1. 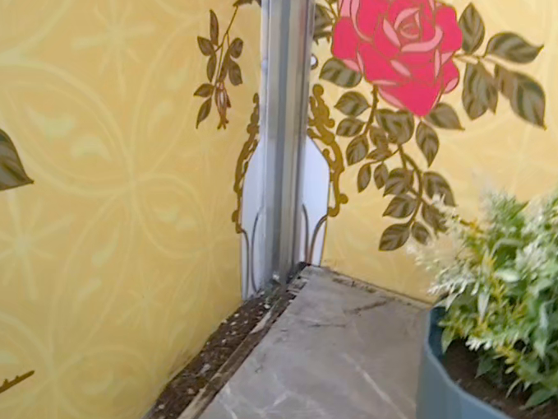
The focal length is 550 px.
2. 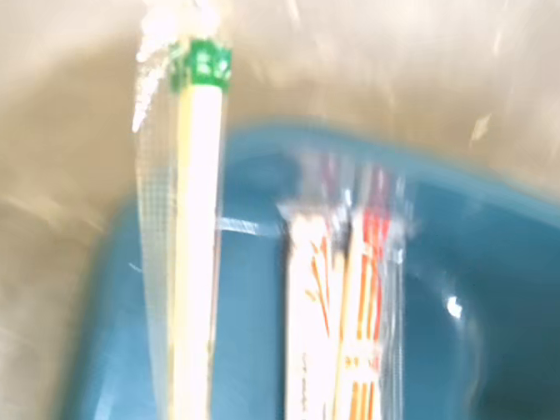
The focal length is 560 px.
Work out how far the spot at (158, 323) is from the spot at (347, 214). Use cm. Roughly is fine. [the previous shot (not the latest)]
Approx. 22 centimetres

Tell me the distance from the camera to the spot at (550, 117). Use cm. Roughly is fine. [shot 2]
Approx. 25 centimetres

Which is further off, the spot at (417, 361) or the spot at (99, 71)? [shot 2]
The spot at (417, 361)

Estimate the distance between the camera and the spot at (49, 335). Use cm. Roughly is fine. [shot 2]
Approx. 16 centimetres

